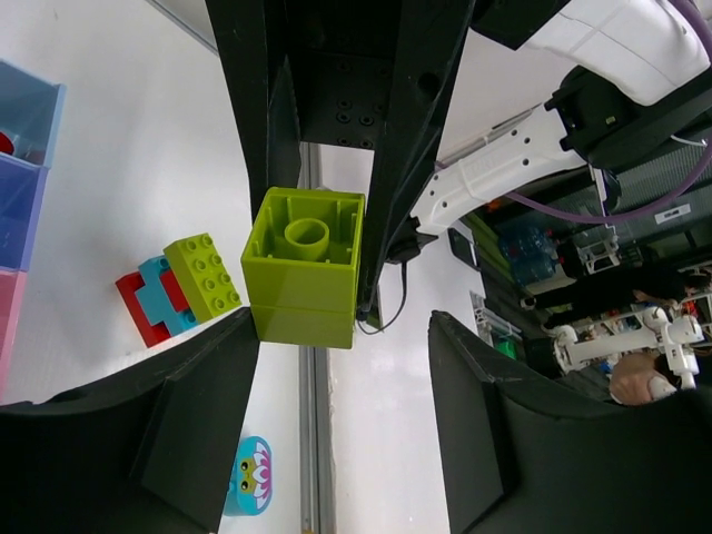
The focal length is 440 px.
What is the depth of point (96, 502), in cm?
6.3
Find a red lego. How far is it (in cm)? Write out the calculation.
Location: (174, 292)
Endpoints: (164, 272), (183, 310)
Span in the image = √((183 - 164)² + (310 - 272)²) = 42 px
Actual span ≈ 3.2 cm
Distance = focal length × actual span / span in the image = 440 × 3.2 / 42 = 33.5 cm
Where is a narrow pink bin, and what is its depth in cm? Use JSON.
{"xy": [11, 280], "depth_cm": 25.0}
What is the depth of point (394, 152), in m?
0.143
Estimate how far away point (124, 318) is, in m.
0.364
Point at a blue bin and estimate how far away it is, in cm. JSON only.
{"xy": [30, 102], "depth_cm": 31.4}
